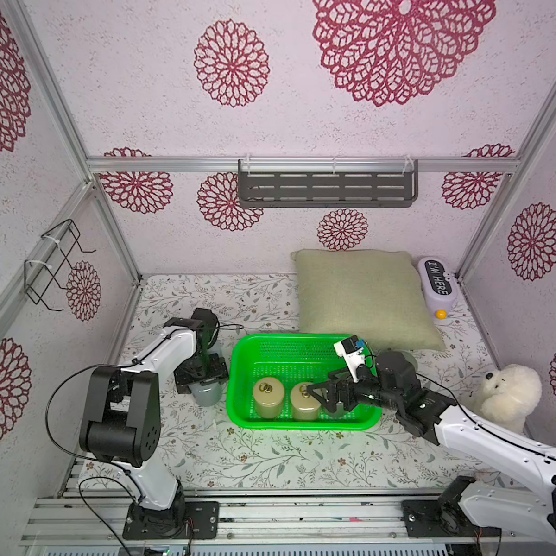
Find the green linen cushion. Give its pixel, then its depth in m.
(375, 294), 1.009 m
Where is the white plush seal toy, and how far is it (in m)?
(507, 395), 0.740 m
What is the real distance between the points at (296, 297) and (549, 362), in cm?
72.5
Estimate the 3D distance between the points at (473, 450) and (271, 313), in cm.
71.7
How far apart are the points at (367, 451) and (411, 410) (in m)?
0.295
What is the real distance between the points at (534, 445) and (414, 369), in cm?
19.8
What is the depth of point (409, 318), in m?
0.975
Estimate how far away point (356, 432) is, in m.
0.885
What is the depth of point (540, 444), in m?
0.482
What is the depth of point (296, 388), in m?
0.867
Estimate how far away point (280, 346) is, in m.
0.974
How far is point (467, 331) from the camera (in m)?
1.088
